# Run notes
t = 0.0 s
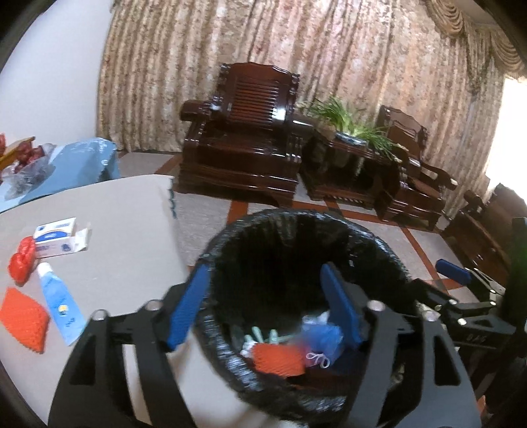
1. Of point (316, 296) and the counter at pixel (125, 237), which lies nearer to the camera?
For point (316, 296) versus the counter at pixel (125, 237), closer to the camera is the counter at pixel (125, 237).
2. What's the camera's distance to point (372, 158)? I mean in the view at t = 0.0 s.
By my estimate, point (372, 158) is 140.9 centimetres from the camera.
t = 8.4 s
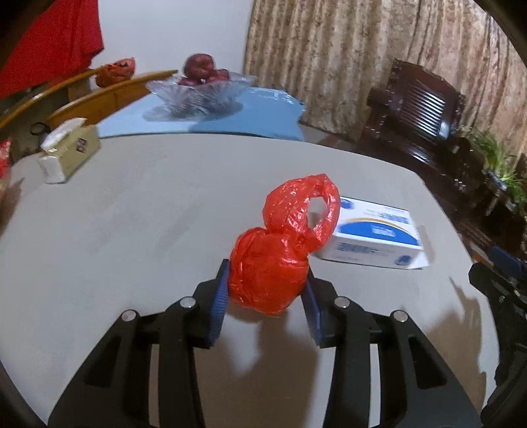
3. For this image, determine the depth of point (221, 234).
By my estimate, point (221, 234) is 17.9 centimetres from the camera.
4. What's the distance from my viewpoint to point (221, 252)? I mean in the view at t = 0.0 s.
Seen from the camera, point (221, 252) lies at a depth of 25.9 centimetres.
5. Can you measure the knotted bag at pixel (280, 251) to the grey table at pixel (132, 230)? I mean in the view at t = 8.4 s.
The Euclidean distance from the knotted bag at pixel (280, 251) to the grey table at pixel (132, 230) measures 15.3 centimetres.
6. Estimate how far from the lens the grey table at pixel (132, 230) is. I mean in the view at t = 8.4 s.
By my estimate, the grey table at pixel (132, 230) is 16.7 centimetres from the camera.
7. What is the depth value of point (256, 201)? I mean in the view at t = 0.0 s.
The distance from the camera to point (256, 201) comes out to 140.8 centimetres.
